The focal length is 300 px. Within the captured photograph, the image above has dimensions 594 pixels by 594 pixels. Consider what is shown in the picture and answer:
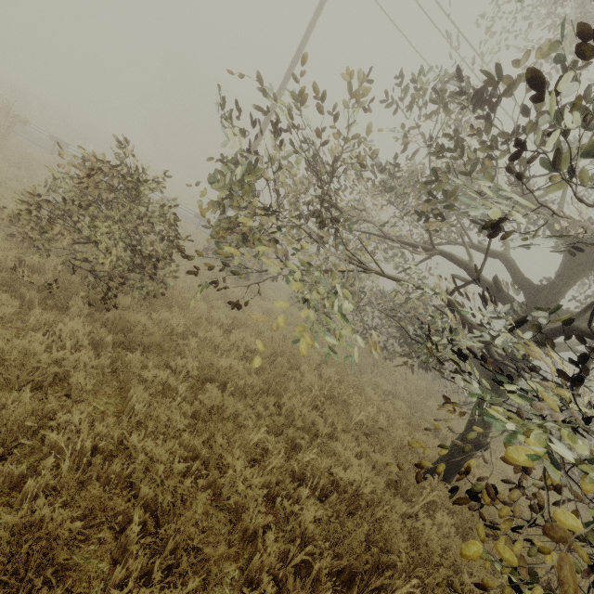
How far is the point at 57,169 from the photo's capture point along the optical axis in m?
12.4

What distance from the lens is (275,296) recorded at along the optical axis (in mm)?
13367

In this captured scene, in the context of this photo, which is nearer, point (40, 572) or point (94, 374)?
point (40, 572)

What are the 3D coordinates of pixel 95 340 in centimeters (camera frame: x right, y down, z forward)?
(-320, 68, 471)

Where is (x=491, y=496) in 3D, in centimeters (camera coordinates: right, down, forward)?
(157, 161, 240)

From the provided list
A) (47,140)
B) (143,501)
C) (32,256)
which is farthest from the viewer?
(47,140)

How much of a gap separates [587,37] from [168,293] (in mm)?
7216

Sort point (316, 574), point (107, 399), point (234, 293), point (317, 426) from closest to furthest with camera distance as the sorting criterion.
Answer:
1. point (316, 574)
2. point (107, 399)
3. point (317, 426)
4. point (234, 293)

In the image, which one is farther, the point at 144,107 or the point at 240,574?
the point at 144,107

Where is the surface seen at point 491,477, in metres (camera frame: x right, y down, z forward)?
(4.97, 4.61, 7.59)

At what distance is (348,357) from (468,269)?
379cm

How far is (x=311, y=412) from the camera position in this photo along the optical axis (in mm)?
5422

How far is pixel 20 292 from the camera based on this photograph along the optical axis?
492cm

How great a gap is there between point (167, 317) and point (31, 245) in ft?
9.56

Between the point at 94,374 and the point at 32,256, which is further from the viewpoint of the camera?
the point at 32,256

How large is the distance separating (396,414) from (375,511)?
4052 mm

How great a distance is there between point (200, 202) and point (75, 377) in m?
2.99

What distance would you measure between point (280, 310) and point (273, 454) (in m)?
7.38

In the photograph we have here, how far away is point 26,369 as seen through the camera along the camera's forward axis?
365 centimetres

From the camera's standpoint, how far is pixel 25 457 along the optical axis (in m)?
3.00

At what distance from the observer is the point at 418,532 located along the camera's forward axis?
181 inches

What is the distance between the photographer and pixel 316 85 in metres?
3.88
